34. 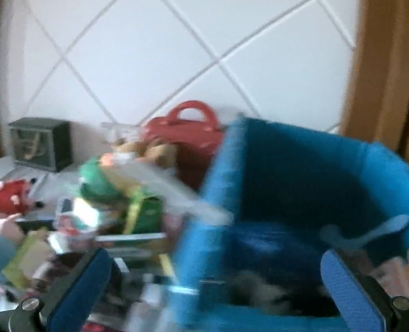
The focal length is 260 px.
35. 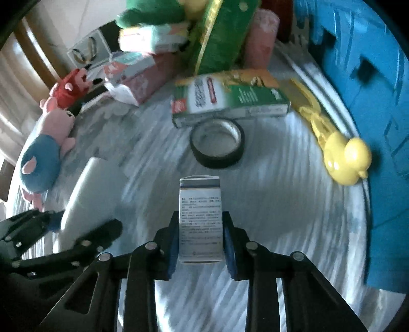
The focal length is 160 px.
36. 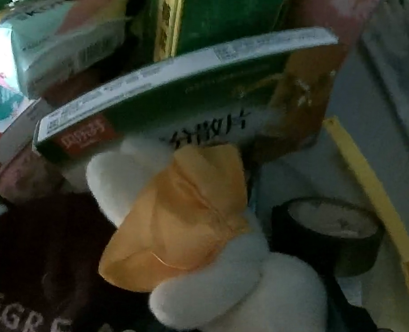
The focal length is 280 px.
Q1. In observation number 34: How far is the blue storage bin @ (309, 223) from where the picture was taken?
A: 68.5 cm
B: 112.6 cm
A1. A: 68.5 cm

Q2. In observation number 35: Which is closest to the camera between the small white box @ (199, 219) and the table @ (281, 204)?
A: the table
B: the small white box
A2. B: the small white box

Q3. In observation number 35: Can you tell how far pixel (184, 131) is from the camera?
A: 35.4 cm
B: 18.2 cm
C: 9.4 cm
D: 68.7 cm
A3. B: 18.2 cm

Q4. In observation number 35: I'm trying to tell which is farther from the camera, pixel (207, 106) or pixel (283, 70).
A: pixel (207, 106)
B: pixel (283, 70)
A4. B: pixel (283, 70)

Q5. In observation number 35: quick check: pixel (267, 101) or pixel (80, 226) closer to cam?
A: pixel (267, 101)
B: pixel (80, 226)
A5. B: pixel (80, 226)

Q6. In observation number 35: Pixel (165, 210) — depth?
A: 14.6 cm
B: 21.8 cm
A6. A: 14.6 cm

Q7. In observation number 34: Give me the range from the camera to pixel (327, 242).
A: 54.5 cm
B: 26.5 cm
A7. A: 54.5 cm

